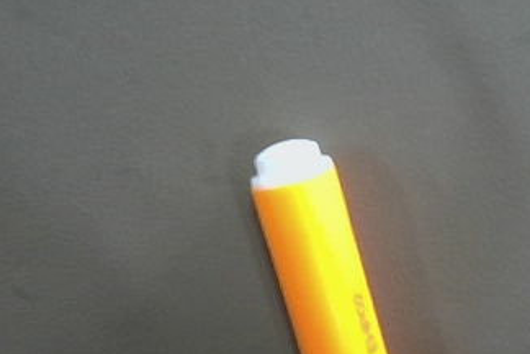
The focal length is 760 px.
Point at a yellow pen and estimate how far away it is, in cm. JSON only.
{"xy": [296, 192], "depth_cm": 13.4}
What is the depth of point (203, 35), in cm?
14.5
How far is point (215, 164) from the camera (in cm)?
14.7
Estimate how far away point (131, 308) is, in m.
0.15
